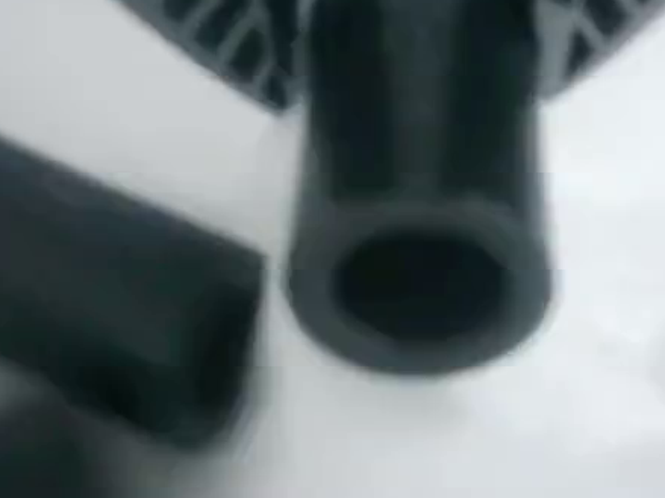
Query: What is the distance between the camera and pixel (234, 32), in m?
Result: about 0.10 metres
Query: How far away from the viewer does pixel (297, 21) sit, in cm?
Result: about 11 centimetres
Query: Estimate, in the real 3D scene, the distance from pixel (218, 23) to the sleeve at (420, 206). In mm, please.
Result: about 41 millimetres
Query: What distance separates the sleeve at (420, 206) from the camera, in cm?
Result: about 8 centimetres
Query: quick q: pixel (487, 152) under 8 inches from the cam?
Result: yes
